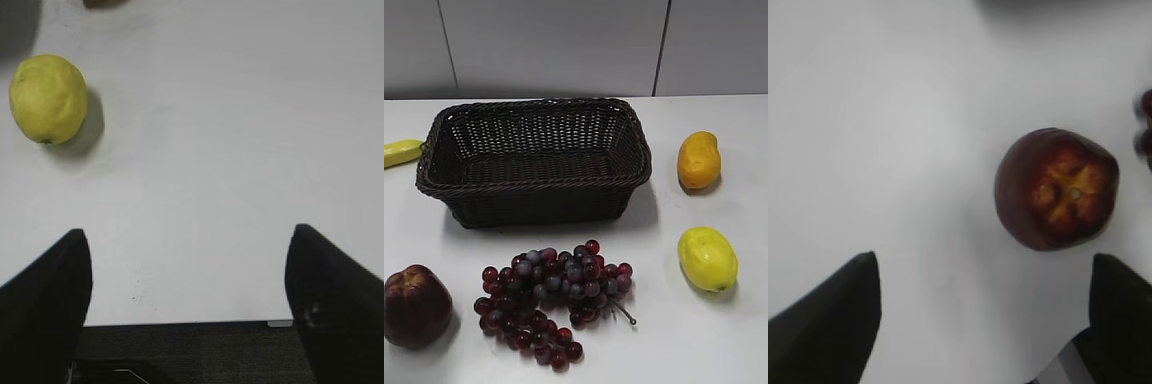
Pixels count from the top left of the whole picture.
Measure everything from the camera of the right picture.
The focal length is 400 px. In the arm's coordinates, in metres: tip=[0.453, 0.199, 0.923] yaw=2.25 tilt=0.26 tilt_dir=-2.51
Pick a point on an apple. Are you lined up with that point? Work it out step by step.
Apple: at (1057, 189)
Spot straight below the gripper: (976, 197)
Offset right in the image ~ 0.041 m
Offset up in the image ~ 0.016 m
Image right, in the arm's axes = (cos(yaw), sin(yaw)) = (cos(2.25), sin(2.25)) = (-0.628, 0.778)
Image up, in the arm's axes = (-sin(yaw), cos(yaw)) = (-0.778, -0.628)
Move = offset right * image right + offset up * image up = 0.041 * (-0.628, 0.778) + 0.016 * (-0.778, -0.628) = (-0.038, 0.022) m
Target = tip + move = (0.453, 0.199) + (-0.038, 0.022) = (0.415, 0.221) m
Length of the move = sqrt((-0.038)**2 + 0.022**2) = 0.044 m
Lined up (within 0.02 m)? 0.044 >= 0.02, so no
